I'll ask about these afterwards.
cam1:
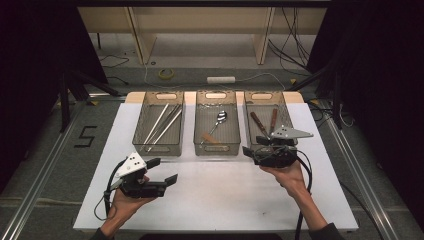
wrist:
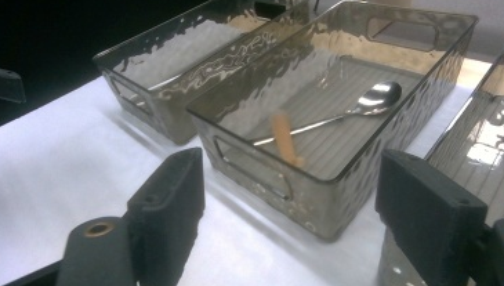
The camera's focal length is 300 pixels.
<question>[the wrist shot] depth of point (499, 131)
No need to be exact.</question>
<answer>Approx. 27 cm</answer>
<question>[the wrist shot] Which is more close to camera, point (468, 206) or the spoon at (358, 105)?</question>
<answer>Point (468, 206)</answer>
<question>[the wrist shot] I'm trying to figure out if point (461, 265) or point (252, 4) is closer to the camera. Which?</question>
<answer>Point (461, 265)</answer>
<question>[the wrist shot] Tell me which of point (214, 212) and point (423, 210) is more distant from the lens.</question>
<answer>Point (214, 212)</answer>
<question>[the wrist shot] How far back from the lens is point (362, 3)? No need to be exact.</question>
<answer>Approx. 36 cm</answer>
